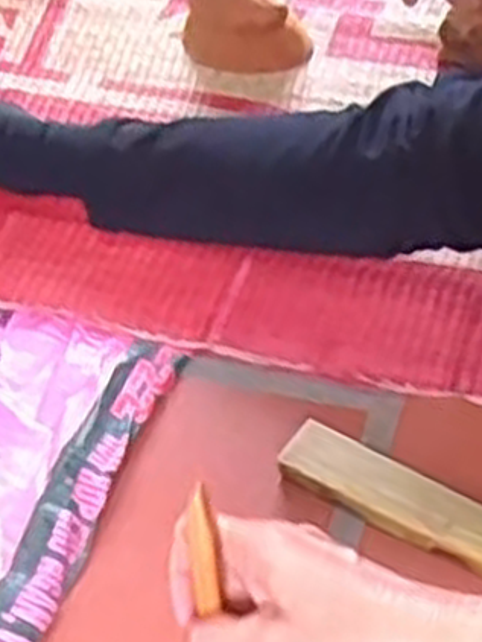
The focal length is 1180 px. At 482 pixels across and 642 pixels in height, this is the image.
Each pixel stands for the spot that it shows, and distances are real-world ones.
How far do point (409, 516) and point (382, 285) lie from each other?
20.7cm

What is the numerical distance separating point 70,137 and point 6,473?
0.261 metres

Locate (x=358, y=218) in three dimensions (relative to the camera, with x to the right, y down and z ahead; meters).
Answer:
(0.079, -0.068, 0.798)

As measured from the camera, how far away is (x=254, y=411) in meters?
0.776

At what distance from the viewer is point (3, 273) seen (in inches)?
34.38

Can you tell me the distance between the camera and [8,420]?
2.572 ft

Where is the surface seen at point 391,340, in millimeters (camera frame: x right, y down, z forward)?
(102, 13, 798)

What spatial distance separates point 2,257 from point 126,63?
0.858ft

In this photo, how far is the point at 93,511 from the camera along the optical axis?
725mm

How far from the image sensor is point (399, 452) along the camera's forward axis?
29.21 inches

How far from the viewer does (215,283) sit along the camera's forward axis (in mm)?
855

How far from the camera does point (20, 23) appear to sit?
1121mm

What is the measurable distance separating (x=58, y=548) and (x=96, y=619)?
4.9 cm

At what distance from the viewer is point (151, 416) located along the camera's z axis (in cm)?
78.0

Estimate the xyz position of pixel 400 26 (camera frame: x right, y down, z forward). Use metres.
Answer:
(0.140, -0.254, 1.058)

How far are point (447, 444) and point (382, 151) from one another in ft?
0.626

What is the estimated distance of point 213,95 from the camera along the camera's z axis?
1012mm

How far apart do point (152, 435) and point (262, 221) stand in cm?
17.3
